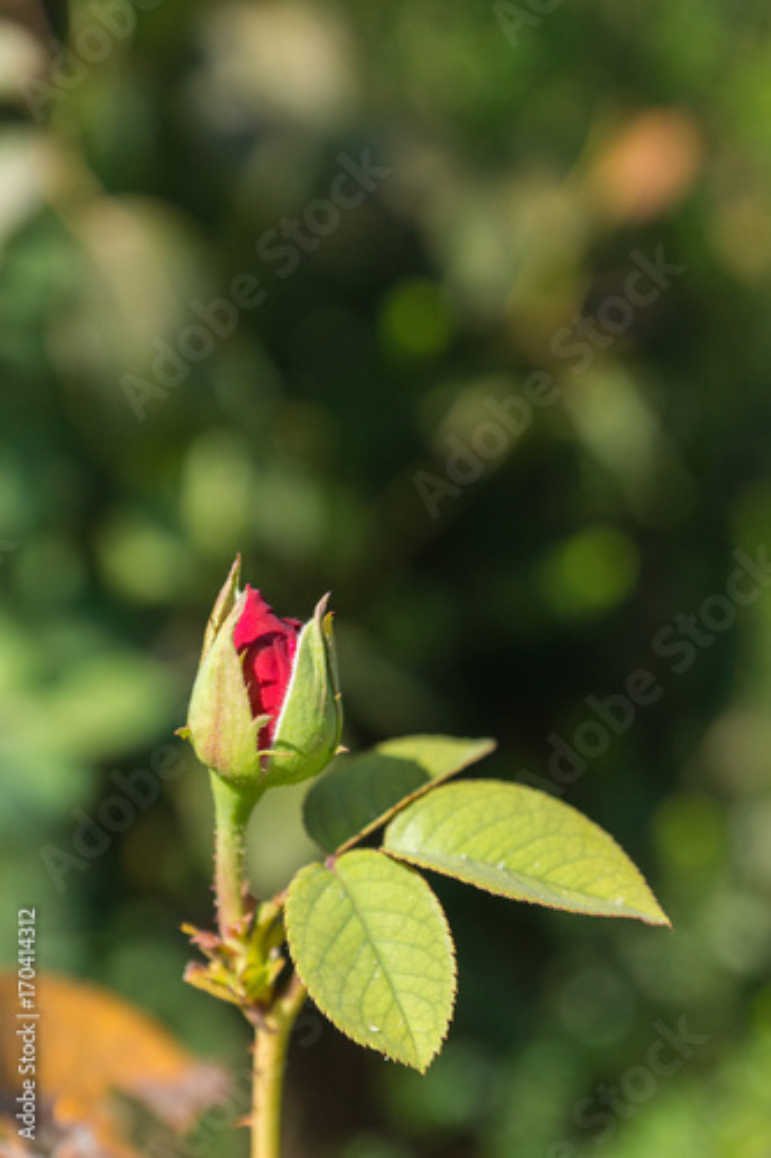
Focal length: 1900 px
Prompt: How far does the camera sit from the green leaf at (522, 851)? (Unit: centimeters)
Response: 23.7 centimeters

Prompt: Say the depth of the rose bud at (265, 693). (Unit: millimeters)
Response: 220 millimeters

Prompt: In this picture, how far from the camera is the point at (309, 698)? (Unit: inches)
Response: 8.6 inches

